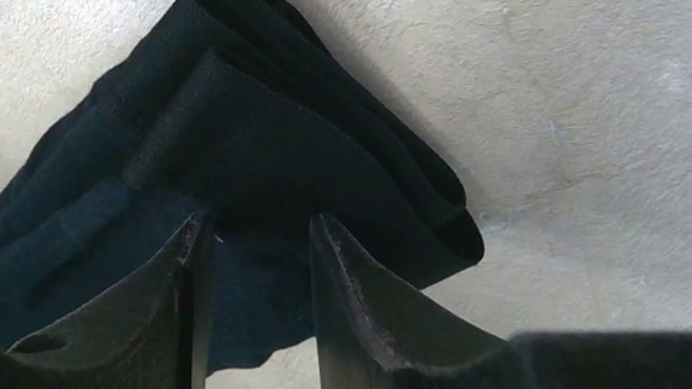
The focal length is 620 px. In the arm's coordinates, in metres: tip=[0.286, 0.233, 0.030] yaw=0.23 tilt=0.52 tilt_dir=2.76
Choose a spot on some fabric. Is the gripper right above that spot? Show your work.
Fabric: at (230, 128)
Going straight down, the gripper lands at: (275, 207)
Error right in the picture ≈ -0.011 m
Error up in the picture ≈ 0.021 m
Picture right, in the arm's axes = (cos(yaw), sin(yaw)) = (cos(0.23), sin(0.23)) = (0.974, 0.228)
Picture up, in the arm's axes = (-sin(yaw), cos(yaw)) = (-0.228, 0.974)
Move = error right * picture right + error up * picture up = -0.011 * (0.974, 0.228) + 0.021 * (-0.228, 0.974) = (-0.016, 0.018) m
Goal = tip + move = (0.286, 0.233) + (-0.016, 0.018) = (0.270, 0.251) m
Length of the move = sqrt((-0.016)^2 + 0.018^2) = 0.024 m
Lined up (within 0.02 m)? 0.024 >= 0.02, so no
